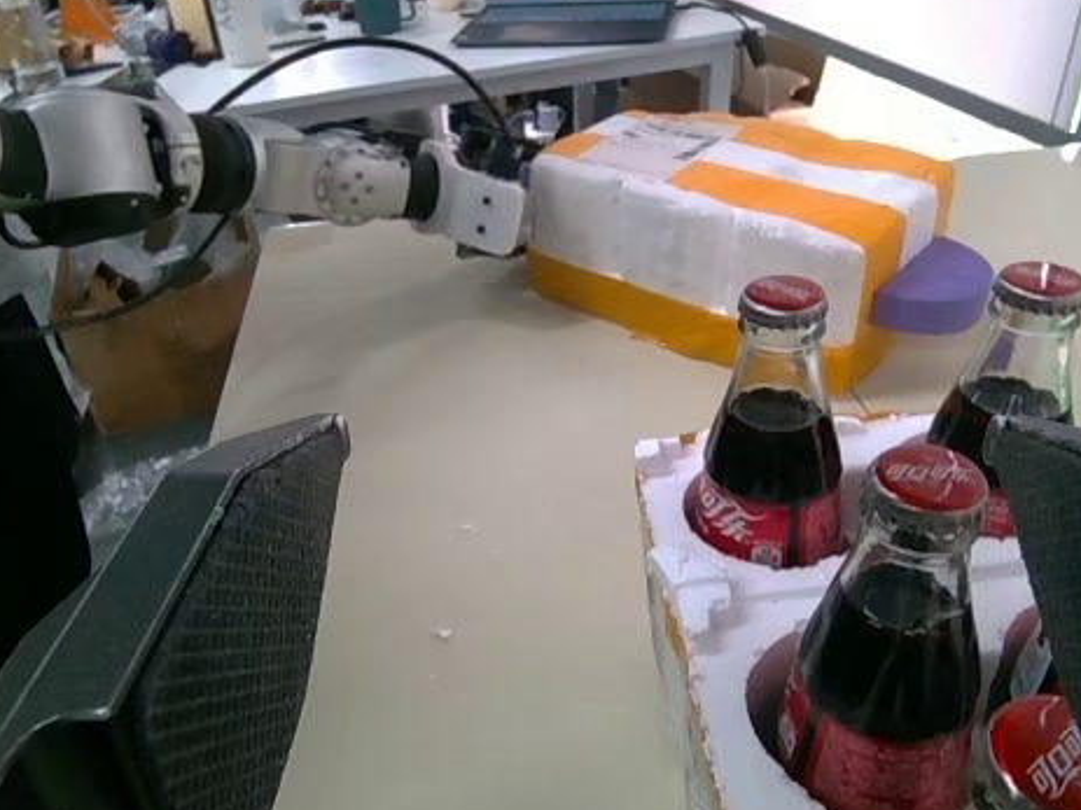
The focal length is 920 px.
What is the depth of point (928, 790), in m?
0.243
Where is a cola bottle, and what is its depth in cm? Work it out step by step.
Position in the image: (762, 505)
Edges: (763, 278), (763, 563)
Size in the image = 563 - 278 = 285 px
True size ≈ 10.0 cm
Depth = focal length × true size / size in the image = 920 × 10.0 / 285 = 32.3 cm
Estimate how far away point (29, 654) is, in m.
0.061
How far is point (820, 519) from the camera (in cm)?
32.3
